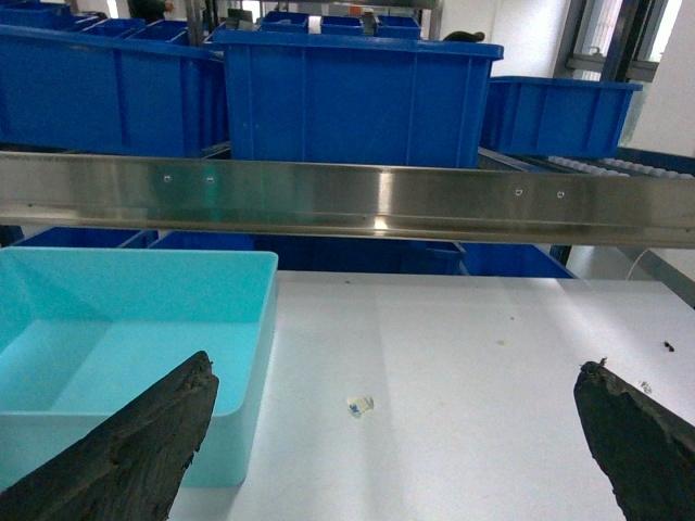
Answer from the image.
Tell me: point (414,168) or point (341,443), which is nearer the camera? point (341,443)
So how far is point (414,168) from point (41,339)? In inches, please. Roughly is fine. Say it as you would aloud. nineteen inches
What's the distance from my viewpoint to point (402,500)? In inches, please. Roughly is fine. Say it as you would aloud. fourteen inches
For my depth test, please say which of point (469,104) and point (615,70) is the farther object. point (615,70)
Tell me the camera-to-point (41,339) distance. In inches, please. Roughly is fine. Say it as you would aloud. twenty inches
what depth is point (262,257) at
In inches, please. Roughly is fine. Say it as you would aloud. twenty inches
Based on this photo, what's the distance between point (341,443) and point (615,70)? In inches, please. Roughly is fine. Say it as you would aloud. forty-three inches
